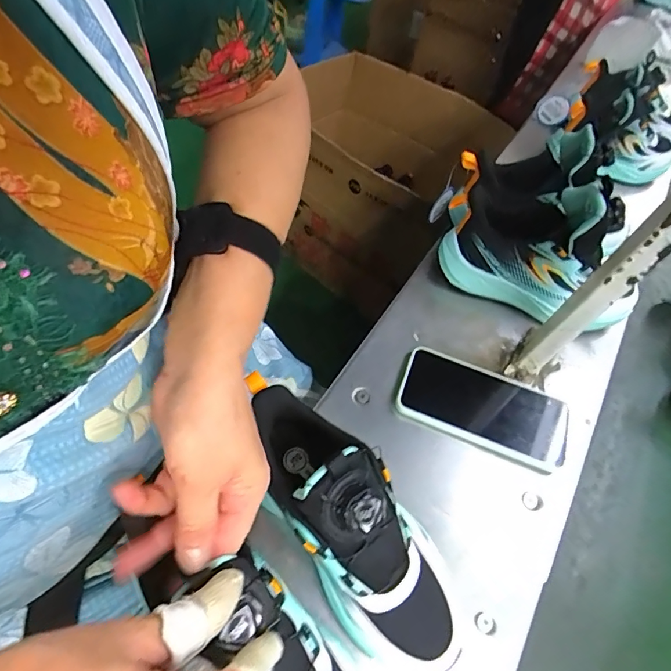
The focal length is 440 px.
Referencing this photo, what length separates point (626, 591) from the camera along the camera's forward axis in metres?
0.384

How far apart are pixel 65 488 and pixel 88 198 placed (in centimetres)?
15.7

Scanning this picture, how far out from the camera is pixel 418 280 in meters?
0.522

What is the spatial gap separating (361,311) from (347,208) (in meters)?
0.255

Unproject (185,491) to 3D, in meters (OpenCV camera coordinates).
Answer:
(-0.077, 0.080, 0.228)

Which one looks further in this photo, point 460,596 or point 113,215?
point 460,596

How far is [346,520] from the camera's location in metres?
0.259

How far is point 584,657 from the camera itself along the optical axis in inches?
13.85

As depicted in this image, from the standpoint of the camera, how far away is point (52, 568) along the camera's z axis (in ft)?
0.810

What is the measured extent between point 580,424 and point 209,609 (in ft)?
1.265

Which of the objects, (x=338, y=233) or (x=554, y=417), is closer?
(x=554, y=417)

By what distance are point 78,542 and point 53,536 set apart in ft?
0.087

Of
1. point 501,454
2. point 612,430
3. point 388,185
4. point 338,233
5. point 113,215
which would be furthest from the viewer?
point 338,233

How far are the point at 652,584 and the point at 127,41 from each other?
53.2 cm

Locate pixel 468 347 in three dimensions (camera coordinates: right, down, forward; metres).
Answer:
(0.141, 0.013, 0.470)

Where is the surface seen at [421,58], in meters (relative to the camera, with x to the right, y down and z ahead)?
(0.287, -0.926, 1.482)

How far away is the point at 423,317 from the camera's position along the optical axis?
0.493 metres

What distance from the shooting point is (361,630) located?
0.303 m

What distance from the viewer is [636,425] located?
47.3 centimetres

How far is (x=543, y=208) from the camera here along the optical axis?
1.593 ft

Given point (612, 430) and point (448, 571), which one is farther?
point (612, 430)

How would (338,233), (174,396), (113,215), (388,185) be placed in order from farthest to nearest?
(338,233) → (388,185) → (174,396) → (113,215)

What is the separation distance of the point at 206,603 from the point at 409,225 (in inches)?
31.95
